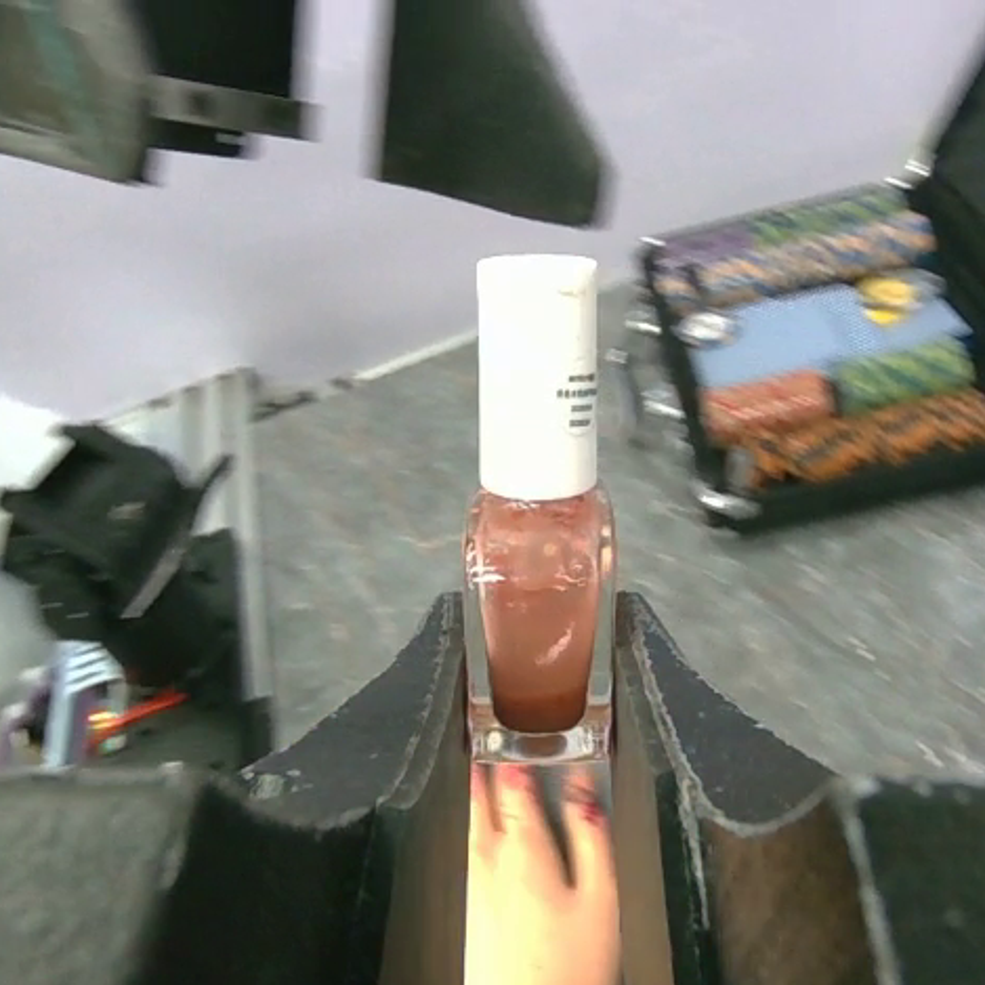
### Could you tell me the width of the white cap?
approximately 15 mm

### 8 mm of clearance, enough for the polish bottle? Write 1 for yes and 0 for no.
0

### What's the depth to the white cap?
approximately 112 mm

### Is the white cap bigger than the polish bottle, or the other way around?
the polish bottle

